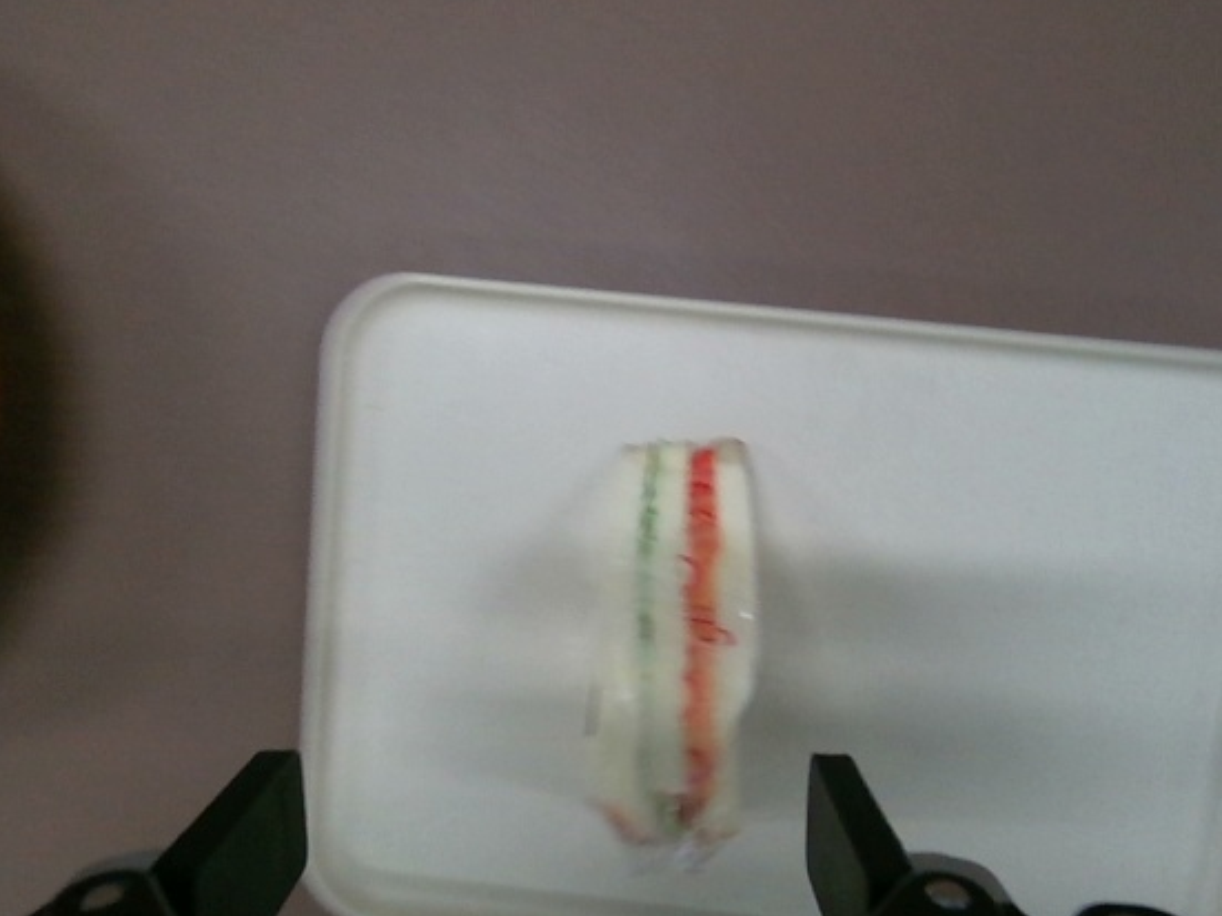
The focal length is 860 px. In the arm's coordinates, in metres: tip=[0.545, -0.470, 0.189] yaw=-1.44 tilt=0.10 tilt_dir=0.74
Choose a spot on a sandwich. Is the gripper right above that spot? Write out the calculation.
Sandwich: pixel (677, 653)
Spot straight below the gripper: (615, 599)
Error right in the picture ≈ 0.021 m
Error up in the picture ≈ -0.013 m
Picture right, in the arm's axes = (cos(yaw), sin(yaw)) = (cos(-1.44), sin(-1.44)) = (0.130, -0.991)
Picture up, in the arm's axes = (-sin(yaw), cos(yaw)) = (0.991, 0.130)
Move = error right × picture right + error up × picture up = 0.021 × (0.130, -0.991) + (-0.013) × (0.991, 0.130) = (-0.010, -0.023) m
Target = tip + move = (0.545, -0.470) + (-0.010, -0.023) = (0.535, -0.493) m
Distance to move = √((-0.010)² + (-0.023)²) = 0.025 m
Lined up (within 0.02 m)? 0.025 ≥ 0.02, so no
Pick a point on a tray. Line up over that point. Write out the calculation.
Tray: pixel (1021, 544)
Spot straight below the gripper: (615, 599)
Error right in the picture ≈ 0.154 m
Error up in the picture ≈ 0.015 m
Picture right, in the arm's axes = (cos(yaw), sin(yaw)) = (cos(-1.44), sin(-1.44)) = (0.130, -0.991)
Picture up, in the arm's axes = (-sin(yaw), cos(yaw)) = (0.991, 0.130)
Move = error right × picture right + error up × picture up = 0.154 × (0.130, -0.991) + 0.015 × (0.991, 0.130) = (0.035, -0.151) m
Target = tip + move = (0.545, -0.470) + (0.035, -0.151) = (0.580, -0.621) m
Distance to move = √(0.035² + (-0.151)²) = 0.155 m
Already lined up (within 0.02 m)? 0.155 ≥ 0.02, so no
